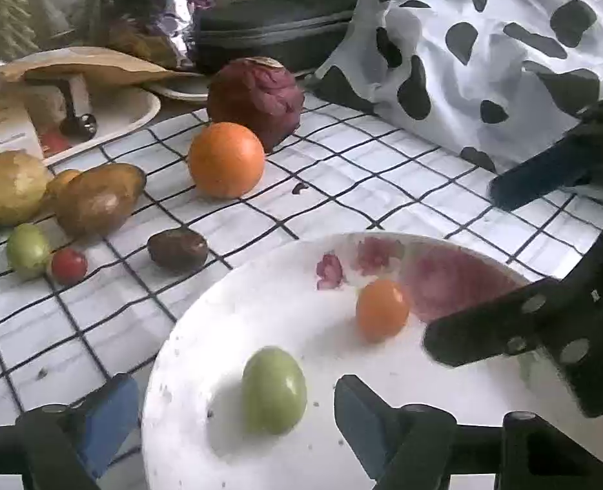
(1) Compare the small green fruit at (29, 250) with the spotted cloth at (532, 6): which one is closer to the camera?
Solution: small green fruit
(2) Which one is closer up, the red cabbage at (255, 101) or the small red fruit at (68, 265)?
Solution: small red fruit
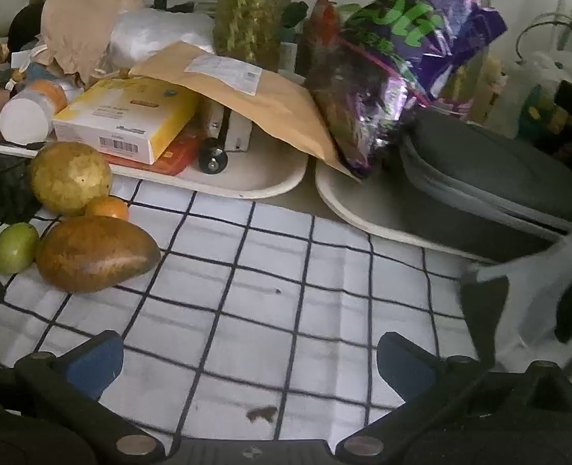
(3) Compare pixel (119, 203) with the brown mango at (99, 253): which one is closer to the camera?
Solution: brown mango at (99, 253)
(4) Which one is closer up, the small green fruit at (13, 248) or the round yellow-green fruit at (70, 177)?
Solution: small green fruit
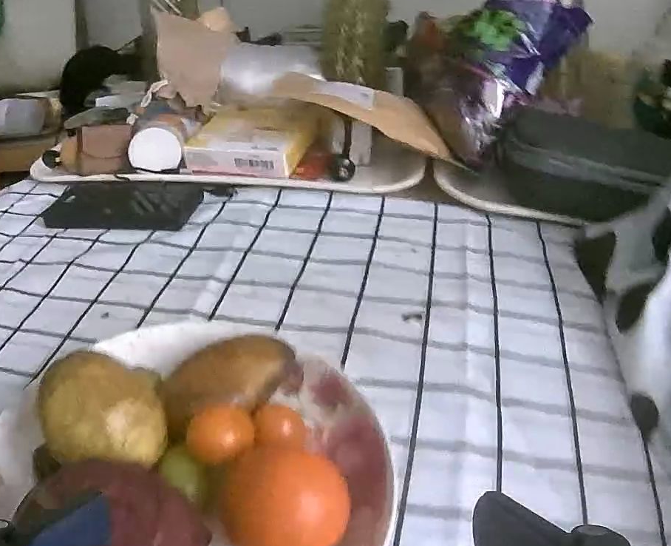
(5) Compare the yellow-brown fruit at (102, 410) with the purple bag at (508, 46): which one is closer to the camera?
Solution: yellow-brown fruit
(6) Which one is closer up, the brown fruit at (231, 373) or the black flat case at (124, 207)?
Solution: brown fruit
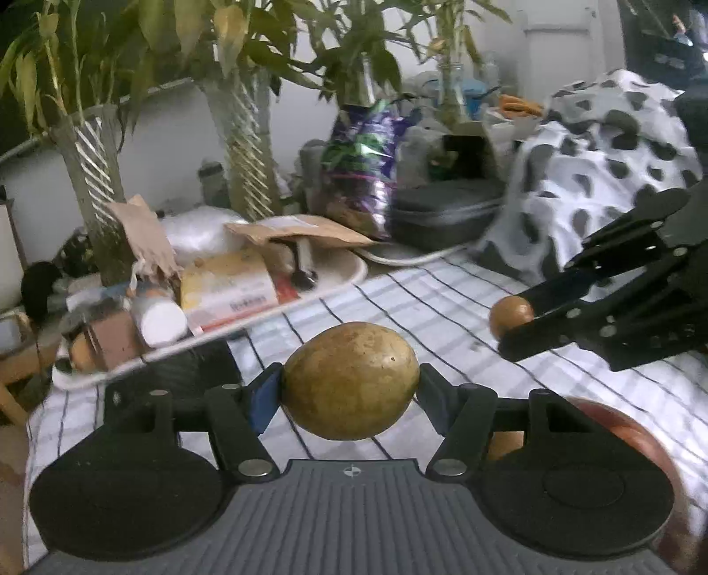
(7) Compare pixel (247, 485) with the large yellow-brown fruit at (351, 381): which one is closer to the camera?
Solution: pixel (247, 485)
(8) Which one is closer up, pixel (372, 57) or pixel (405, 539)?
Solution: pixel (405, 539)
